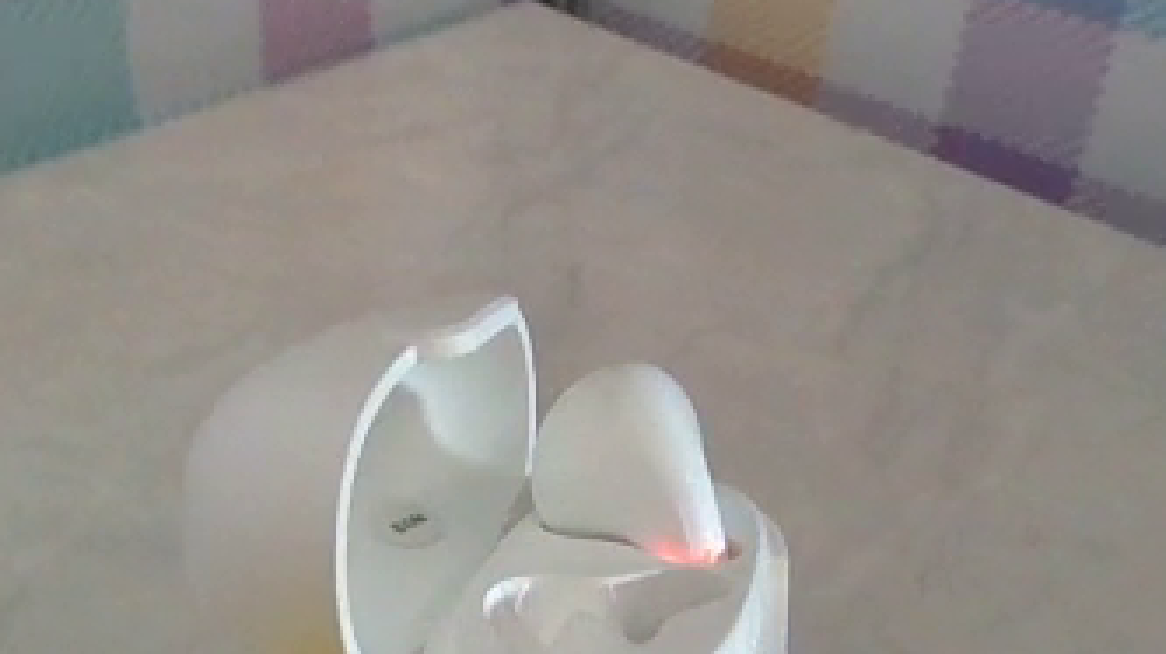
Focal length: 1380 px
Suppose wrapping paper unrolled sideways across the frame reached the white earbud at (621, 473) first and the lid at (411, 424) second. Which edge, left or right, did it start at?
right

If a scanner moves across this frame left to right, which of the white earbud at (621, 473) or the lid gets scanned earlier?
the lid

